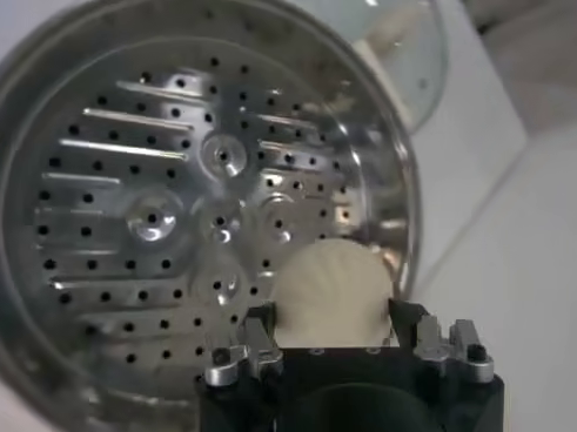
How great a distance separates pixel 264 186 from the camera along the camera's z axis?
332mm

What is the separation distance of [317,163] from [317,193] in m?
0.027

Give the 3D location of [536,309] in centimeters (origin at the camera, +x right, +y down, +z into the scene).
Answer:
(30.4, 11.4, 44.7)

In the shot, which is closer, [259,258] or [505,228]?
[259,258]

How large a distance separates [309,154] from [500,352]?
33.0 cm

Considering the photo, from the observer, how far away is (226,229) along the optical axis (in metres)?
0.317

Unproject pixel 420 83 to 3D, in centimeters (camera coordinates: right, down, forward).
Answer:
(20.5, -20.5, 59.1)

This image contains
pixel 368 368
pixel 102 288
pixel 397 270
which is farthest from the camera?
pixel 397 270

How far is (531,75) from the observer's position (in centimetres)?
90.8

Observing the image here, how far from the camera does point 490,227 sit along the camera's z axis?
1.996 ft

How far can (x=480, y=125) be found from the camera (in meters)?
0.647

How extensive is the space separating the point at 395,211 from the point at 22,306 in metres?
0.280

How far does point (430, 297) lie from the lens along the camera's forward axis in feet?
1.899

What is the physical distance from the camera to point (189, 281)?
0.306 meters

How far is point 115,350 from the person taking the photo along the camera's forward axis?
0.288 metres

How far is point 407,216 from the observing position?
0.319m

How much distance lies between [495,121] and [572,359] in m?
0.434

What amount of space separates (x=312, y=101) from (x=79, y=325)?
10.03 inches

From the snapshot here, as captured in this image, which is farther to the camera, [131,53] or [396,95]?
[396,95]

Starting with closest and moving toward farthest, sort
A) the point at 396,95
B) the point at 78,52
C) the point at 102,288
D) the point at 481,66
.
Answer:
the point at 78,52 < the point at 102,288 < the point at 396,95 < the point at 481,66

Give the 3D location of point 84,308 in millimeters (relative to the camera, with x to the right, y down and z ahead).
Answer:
(-141, 64, 278)

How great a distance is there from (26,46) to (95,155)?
8.8 cm
